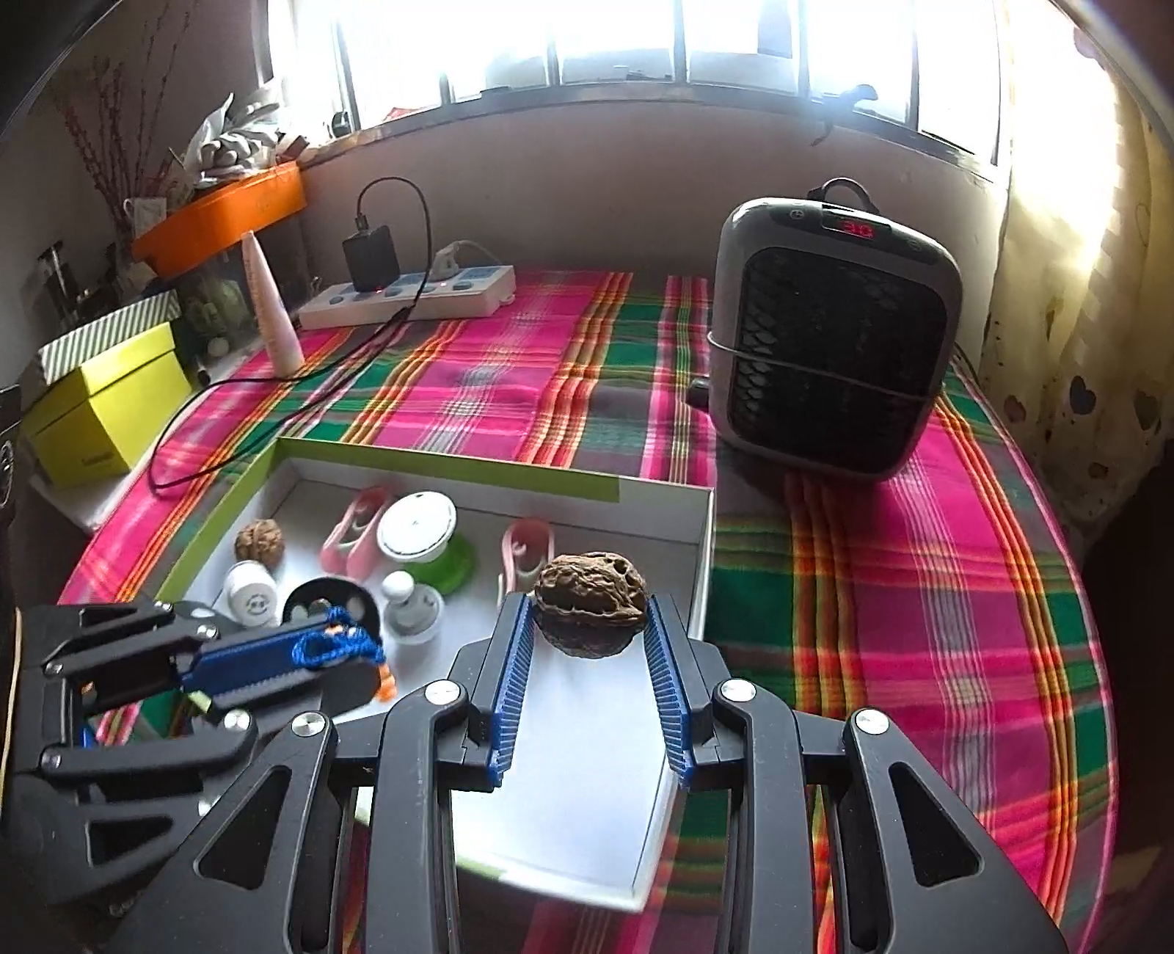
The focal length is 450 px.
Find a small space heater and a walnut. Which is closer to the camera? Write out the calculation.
Small space heater: pixel (837, 306), depth ≈ 15.4 cm
Walnut: pixel (593, 597), depth ≈ 10.8 cm
Compare the depths: 10.8 < 15.4
Closer: walnut
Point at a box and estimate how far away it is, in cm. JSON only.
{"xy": [577, 823], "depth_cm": 12.0}
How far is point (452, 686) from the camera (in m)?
0.080
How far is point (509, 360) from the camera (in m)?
0.320
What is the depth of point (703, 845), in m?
0.111
